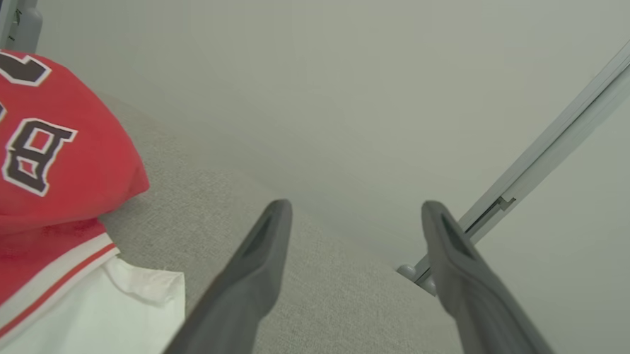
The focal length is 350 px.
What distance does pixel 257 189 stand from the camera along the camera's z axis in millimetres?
460

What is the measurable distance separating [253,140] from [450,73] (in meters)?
0.41

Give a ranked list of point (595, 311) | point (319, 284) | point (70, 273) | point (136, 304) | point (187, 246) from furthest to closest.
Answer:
point (595, 311), point (319, 284), point (187, 246), point (136, 304), point (70, 273)

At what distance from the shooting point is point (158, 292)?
24.7 centimetres

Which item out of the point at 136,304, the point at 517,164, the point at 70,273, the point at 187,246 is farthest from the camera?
the point at 517,164

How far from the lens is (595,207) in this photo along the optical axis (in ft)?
2.03

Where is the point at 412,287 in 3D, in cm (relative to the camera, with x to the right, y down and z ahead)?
(13.1, 15.0, 45.0)

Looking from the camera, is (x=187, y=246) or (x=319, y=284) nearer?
(x=187, y=246)

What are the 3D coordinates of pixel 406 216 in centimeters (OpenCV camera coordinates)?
(19.8, 8.5, 72.5)

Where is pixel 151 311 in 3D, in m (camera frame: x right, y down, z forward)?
(-0.106, 0.089, 0.241)

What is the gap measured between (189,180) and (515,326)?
372mm

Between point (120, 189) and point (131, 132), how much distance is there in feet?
0.62

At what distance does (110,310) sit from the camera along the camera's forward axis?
0.23m

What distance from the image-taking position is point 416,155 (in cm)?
67.8

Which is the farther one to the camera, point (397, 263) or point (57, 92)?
point (397, 263)

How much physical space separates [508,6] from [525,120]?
0.670 ft

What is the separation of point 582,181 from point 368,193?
16.90 inches

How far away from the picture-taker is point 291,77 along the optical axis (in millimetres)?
690

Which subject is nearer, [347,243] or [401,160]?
[347,243]

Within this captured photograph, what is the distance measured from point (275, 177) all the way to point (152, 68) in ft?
1.07

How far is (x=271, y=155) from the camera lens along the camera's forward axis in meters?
0.75

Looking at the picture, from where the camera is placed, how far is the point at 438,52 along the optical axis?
0.61 meters

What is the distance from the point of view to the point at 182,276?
0.28 metres
